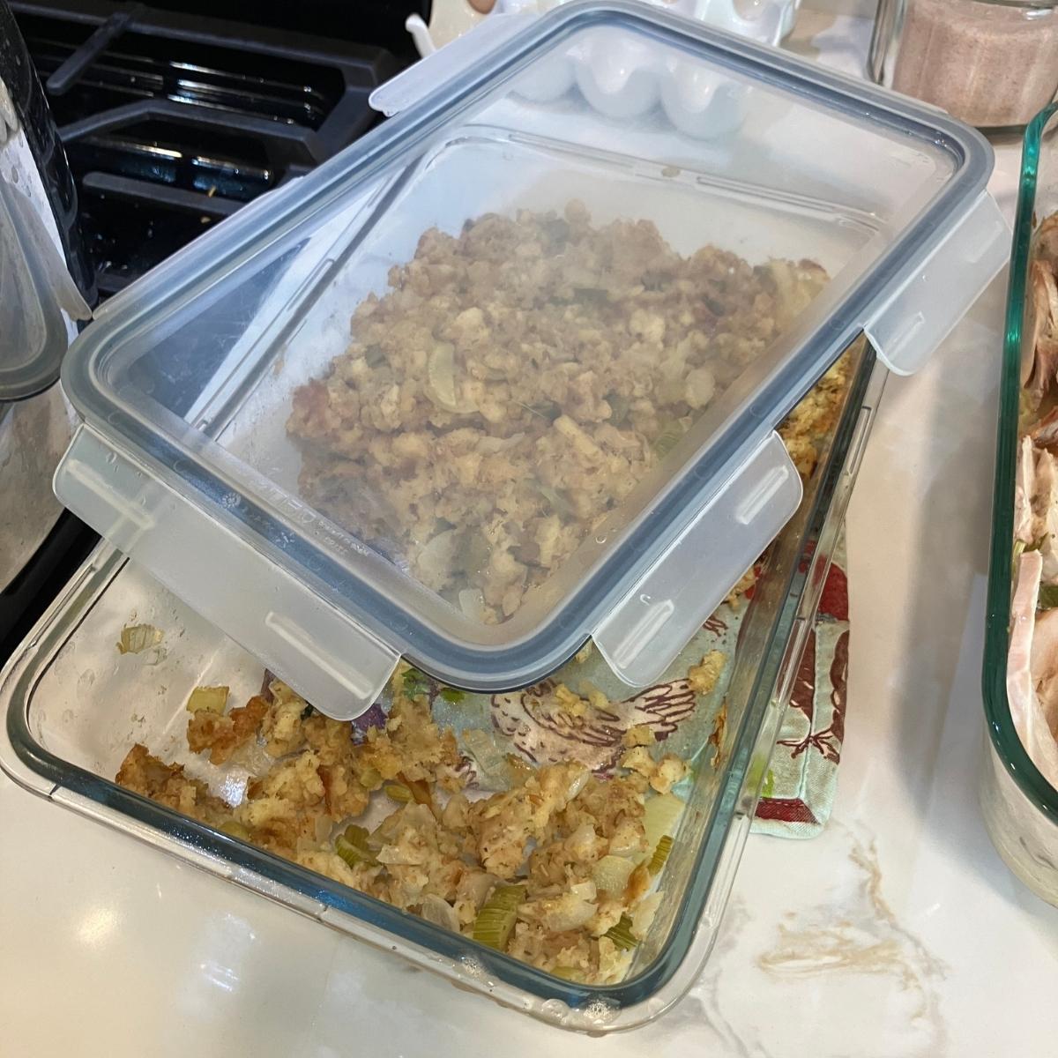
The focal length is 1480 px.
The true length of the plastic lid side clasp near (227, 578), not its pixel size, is 11 centimetres.
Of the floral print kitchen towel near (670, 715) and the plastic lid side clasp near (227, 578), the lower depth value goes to the plastic lid side clasp.
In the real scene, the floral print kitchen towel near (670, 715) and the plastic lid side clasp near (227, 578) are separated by 16 centimetres, point to point.
